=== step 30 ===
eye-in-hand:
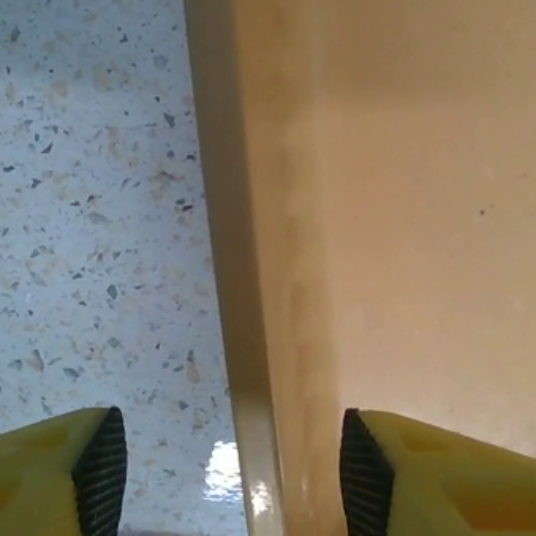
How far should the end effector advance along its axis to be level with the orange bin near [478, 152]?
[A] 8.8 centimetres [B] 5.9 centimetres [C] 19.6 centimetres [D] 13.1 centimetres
[B] 5.9 centimetres
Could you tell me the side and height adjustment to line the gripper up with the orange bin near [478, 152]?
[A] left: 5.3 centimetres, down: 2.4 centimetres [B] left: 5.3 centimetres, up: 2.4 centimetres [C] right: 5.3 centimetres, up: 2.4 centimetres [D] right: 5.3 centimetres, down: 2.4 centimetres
[C] right: 5.3 centimetres, up: 2.4 centimetres
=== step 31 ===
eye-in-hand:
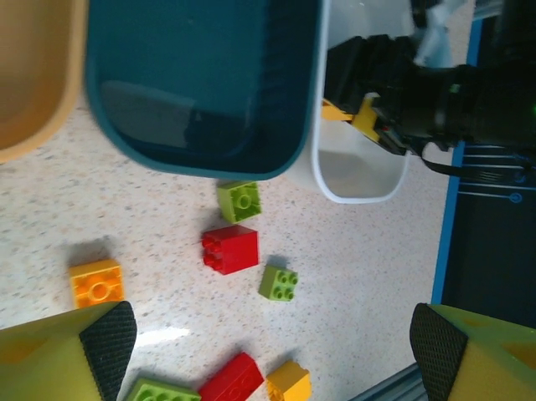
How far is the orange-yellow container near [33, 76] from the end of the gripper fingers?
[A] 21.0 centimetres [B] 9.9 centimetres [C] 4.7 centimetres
[A] 21.0 centimetres
